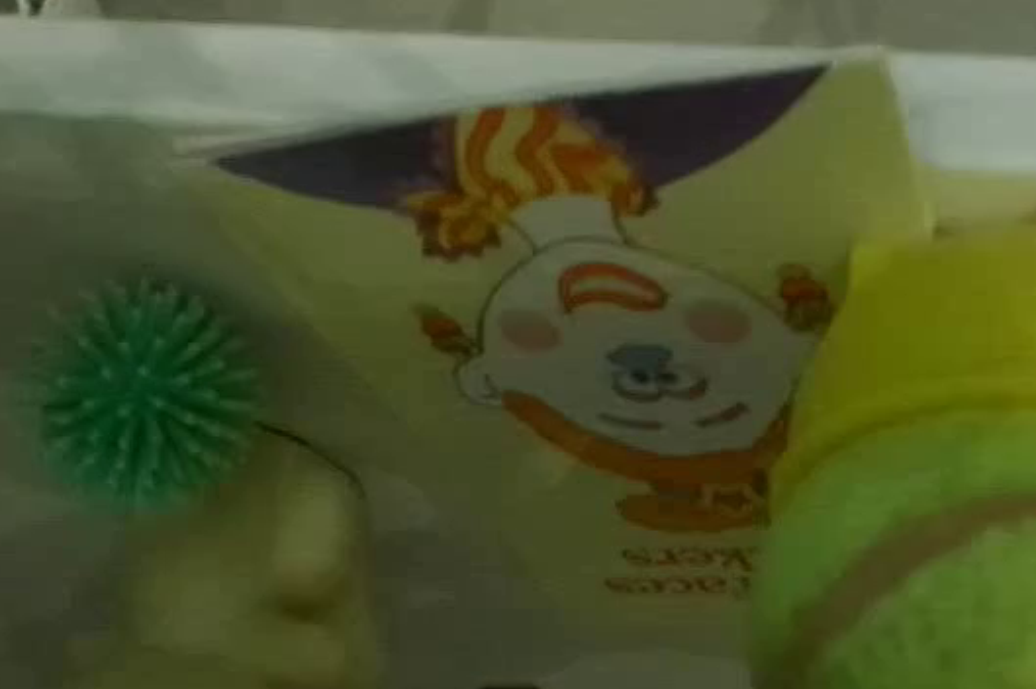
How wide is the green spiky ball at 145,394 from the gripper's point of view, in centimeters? 3.7 centimeters or so.
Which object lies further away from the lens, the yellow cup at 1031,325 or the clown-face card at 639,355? That would be the clown-face card.
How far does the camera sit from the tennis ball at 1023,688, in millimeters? It's roughly 147 millimeters from the lens.
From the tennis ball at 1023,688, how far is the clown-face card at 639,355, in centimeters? 9.7 centimeters
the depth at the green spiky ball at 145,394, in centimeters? The green spiky ball at 145,394 sits about 23.3 centimeters away.
